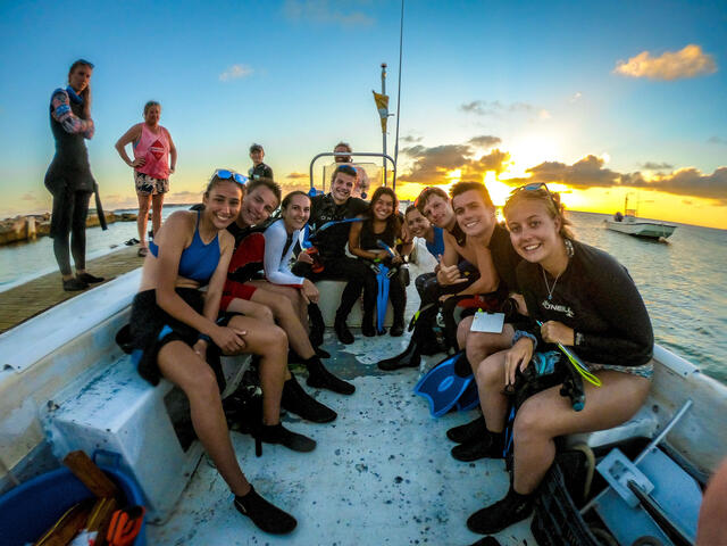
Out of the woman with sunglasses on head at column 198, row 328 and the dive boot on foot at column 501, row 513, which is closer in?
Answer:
the dive boot on foot
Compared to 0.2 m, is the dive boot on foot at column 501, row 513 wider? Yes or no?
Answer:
no
